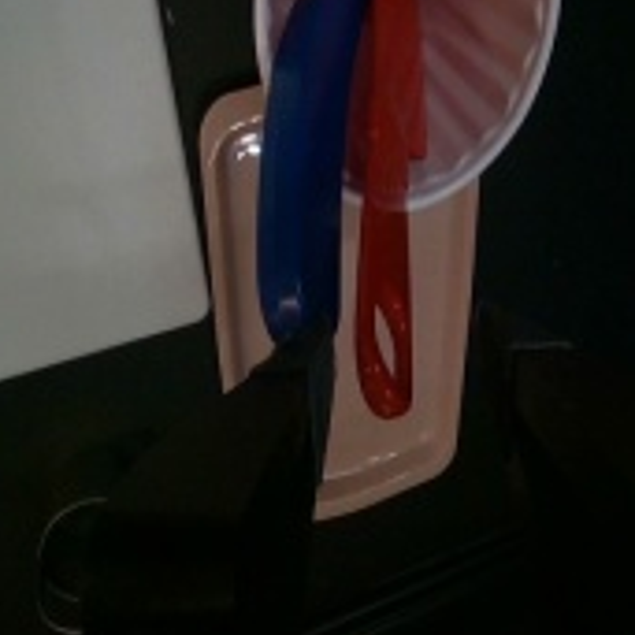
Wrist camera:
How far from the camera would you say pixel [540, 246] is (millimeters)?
365 mm
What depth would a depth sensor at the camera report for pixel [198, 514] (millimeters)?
77 mm
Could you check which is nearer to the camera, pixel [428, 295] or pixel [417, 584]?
Pixel [428, 295]
